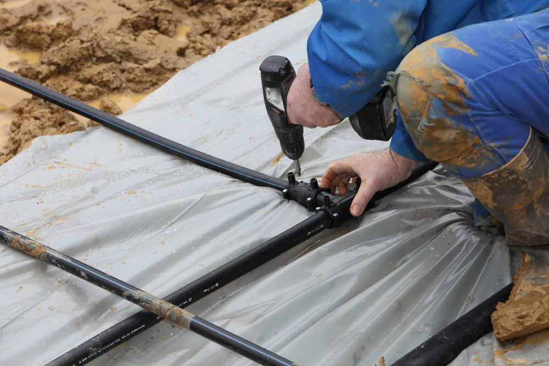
Tell me how far it is between the cordless drill at pixel <293, 134> and the point at <6, 209>. Give it in centimetres. Reply in plain English.
Straight-line distance, the cordless drill at pixel <293, 134> to the point at <6, 209>: 57.5 cm.
The cordless drill is how far from the camera? Give it in centimetres. Use a full sentence.
The estimated depth of the cordless drill from the camera is 111.1 cm.
what is distance of the drill battery pack to the camera
Give it in centimetres. Use a full sentence.
From the lens, the drill battery pack is about 106.4 cm away.
How far from the camera would you say the point at <510, 8> is? Give it in centimetres. Use a full sentence.
Seen from the camera, the point at <510, 8> lies at a depth of 86.3 cm.
